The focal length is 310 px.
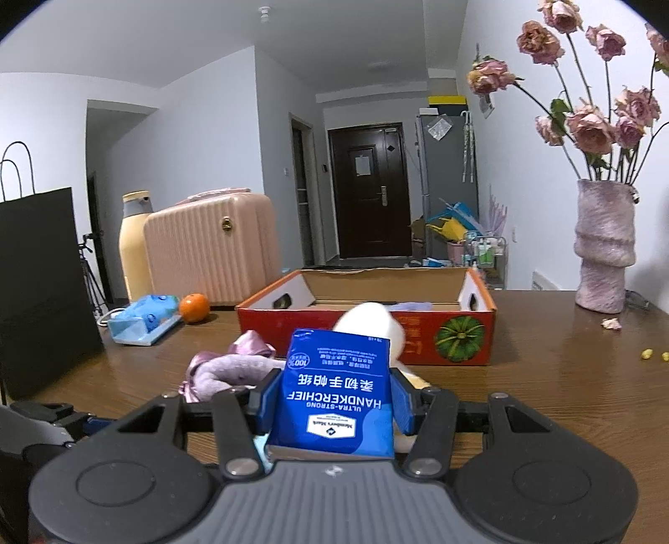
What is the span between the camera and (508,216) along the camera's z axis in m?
1.69

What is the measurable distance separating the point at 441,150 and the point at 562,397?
290.2 cm

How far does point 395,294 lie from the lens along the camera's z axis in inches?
21.99

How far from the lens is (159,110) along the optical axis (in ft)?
8.69

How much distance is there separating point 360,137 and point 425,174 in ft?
6.93

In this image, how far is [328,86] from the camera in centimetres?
366.8

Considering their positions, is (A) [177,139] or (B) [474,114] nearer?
(B) [474,114]

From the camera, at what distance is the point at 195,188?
2.84m

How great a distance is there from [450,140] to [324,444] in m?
3.09

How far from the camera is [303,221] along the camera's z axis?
3838 millimetres

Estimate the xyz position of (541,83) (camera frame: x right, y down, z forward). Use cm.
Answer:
(83.9, -89.4, 81.5)

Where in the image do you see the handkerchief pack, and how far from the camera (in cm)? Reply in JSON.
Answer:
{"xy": [335, 398], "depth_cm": 12.0}

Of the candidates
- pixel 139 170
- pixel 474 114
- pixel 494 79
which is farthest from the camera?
pixel 139 170

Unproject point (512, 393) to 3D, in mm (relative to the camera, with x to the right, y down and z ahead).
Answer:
(182, 93, 274)

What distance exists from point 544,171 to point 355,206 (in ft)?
12.56

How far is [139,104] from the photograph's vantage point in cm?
236.9

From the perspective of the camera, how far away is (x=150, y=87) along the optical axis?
96.00 inches

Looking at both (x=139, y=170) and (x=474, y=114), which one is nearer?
(x=474, y=114)
